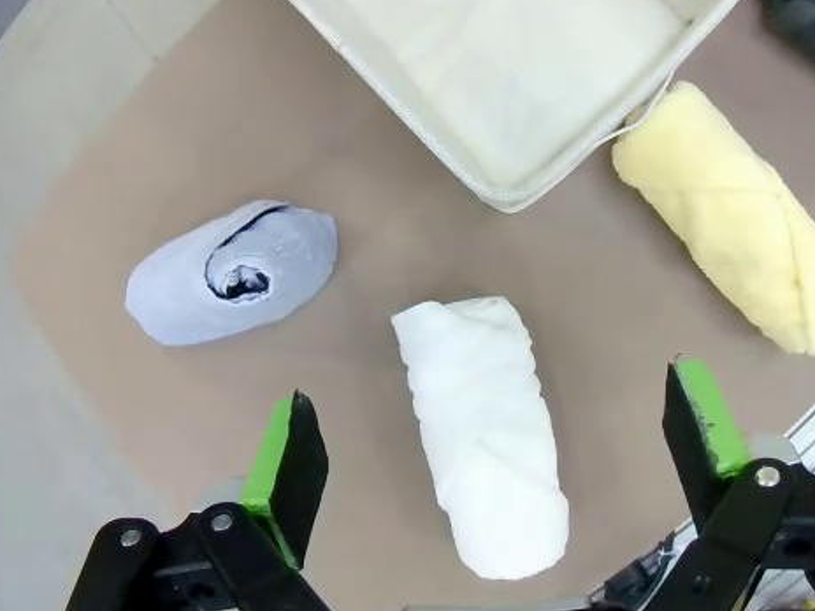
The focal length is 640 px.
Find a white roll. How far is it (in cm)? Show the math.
Pixel: (482, 413)
Endpoints: (425, 452), (549, 421)
Size in pixels = sqrt((549 - 425)^2 + (452 - 421)^2) = 128 px
True size: about 9.2 cm
Distance = focal length * true size / size in pixels = 640 * 9.2 / 128 = 46.0 cm
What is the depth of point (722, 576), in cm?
7.2
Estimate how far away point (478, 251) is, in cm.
48.4
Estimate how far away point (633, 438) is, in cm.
46.7
